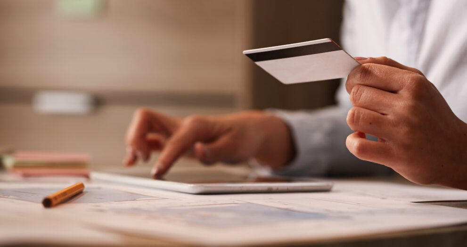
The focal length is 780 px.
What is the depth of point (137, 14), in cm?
143.7
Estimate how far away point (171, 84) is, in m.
1.47
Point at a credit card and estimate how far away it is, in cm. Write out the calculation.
Pixel: (304, 61)
Edges: (243, 53), (359, 63)
Apparent span = √((359 - 243)² + (63 - 53)²) = 116 px
Physical span ≈ 9.2 cm
Distance = focal length × physical span / apparent span = 780 × 9.2 / 116 = 61.9 cm
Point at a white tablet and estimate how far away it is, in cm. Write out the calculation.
Pixel: (220, 183)
Edges: (92, 179), (331, 186)
Apparent span = √((331 - 92)² + (186 - 179)²) = 239 px
Physical span ≈ 21.7 cm
Distance = focal length × physical span / apparent span = 780 × 21.7 / 239 = 70.8 cm
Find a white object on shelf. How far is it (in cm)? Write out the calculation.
Pixel: (63, 102)
Edges: (32, 101), (95, 103)
Apparent span = √((95 - 32)² + (103 - 101)²) = 63 px
Physical span ≈ 11.1 cm
Distance = focal length × physical span / apparent span = 780 × 11.1 / 63 = 137.4 cm
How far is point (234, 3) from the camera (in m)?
1.50
